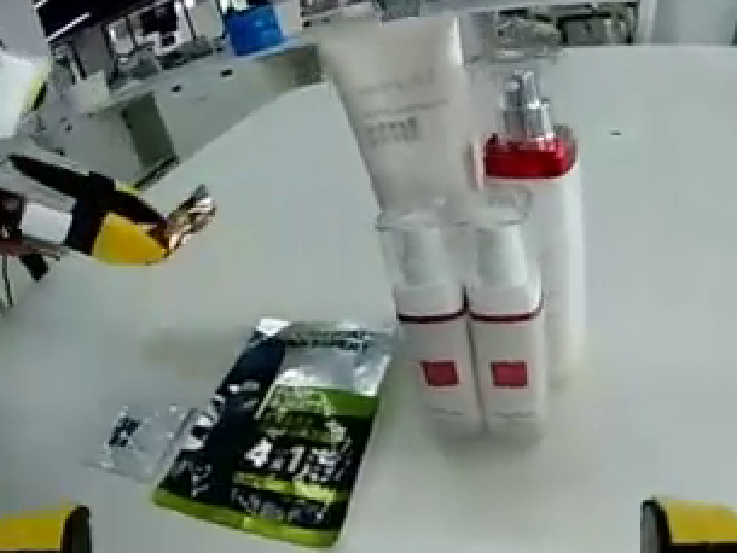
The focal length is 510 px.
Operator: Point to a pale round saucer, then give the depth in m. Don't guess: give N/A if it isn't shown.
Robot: N/A
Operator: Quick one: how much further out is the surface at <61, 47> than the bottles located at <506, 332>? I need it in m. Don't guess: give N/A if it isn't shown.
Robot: Approximately 4.476 metres.
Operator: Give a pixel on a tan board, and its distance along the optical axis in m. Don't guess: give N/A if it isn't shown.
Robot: N/A
